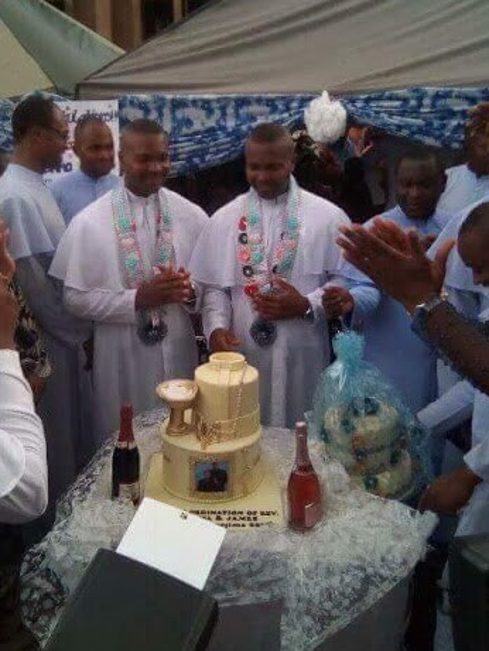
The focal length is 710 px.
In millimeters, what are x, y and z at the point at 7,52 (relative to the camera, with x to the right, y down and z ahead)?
(-2734, -3148, 8099)

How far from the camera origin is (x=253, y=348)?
3.87 meters

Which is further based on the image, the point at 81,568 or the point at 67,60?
the point at 67,60

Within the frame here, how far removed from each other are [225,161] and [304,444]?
5973 mm

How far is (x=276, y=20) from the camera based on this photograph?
7.69m

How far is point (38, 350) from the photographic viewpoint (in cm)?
325

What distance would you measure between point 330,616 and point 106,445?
3.77ft

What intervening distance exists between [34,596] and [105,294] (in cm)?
181

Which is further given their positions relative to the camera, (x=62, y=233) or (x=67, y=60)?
(x=67, y=60)

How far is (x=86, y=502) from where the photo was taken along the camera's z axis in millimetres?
2475

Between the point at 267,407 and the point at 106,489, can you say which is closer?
the point at 106,489

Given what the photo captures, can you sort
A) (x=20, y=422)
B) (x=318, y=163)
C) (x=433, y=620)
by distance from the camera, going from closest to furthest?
(x=20, y=422), (x=433, y=620), (x=318, y=163)

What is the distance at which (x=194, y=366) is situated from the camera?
4040mm

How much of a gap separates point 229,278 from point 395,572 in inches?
79.5

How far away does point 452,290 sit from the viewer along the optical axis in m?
3.72

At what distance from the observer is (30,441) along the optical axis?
183 centimetres

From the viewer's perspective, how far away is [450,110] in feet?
22.6

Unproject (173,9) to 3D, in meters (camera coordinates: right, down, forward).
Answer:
(-2.03, -9.02, 20.01)

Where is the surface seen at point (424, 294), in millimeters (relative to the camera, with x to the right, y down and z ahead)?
(504, -87, 1999)

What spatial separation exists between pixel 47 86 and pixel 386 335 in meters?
5.71

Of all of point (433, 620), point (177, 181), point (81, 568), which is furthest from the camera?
point (177, 181)

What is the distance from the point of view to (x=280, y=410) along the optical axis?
152 inches

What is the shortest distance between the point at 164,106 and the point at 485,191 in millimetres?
3844
